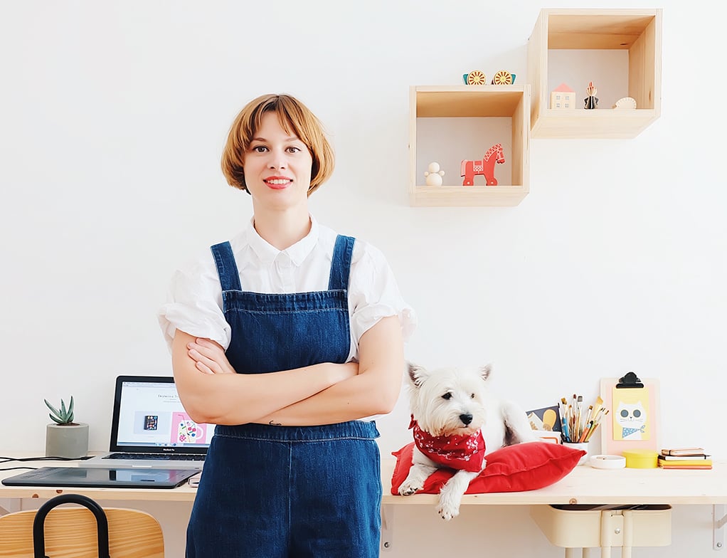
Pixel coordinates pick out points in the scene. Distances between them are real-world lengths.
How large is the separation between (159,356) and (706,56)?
2145 millimetres

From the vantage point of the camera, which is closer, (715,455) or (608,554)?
(608,554)

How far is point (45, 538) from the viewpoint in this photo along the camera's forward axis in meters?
1.62

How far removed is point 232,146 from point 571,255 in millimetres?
1458

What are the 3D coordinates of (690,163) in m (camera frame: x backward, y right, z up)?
(-2.62, 1.12, 0.40)

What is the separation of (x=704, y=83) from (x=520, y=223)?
794 mm

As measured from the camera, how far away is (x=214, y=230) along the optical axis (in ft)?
8.67

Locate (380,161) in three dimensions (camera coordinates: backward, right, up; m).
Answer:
(-2.63, 0.06, 0.40)

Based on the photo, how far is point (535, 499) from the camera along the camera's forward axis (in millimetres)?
2021

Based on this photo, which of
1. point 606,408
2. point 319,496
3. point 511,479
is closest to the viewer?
point 319,496

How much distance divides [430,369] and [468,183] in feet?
2.06

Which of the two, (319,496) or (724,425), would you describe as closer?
(319,496)

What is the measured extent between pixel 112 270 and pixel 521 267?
4.66 ft

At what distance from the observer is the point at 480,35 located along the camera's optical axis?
8.64 feet

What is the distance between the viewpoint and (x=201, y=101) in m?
2.66

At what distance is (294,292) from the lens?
1.51 metres

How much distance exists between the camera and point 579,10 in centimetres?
238

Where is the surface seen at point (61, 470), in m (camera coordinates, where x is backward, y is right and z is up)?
(-2.28, -0.91, -0.57)

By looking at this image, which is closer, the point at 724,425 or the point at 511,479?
the point at 511,479

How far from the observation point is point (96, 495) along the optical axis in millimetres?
2051

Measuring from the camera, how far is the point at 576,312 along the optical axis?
261 centimetres

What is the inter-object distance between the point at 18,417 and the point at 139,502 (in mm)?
513

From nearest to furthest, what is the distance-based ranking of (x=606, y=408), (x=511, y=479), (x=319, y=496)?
(x=319, y=496)
(x=511, y=479)
(x=606, y=408)
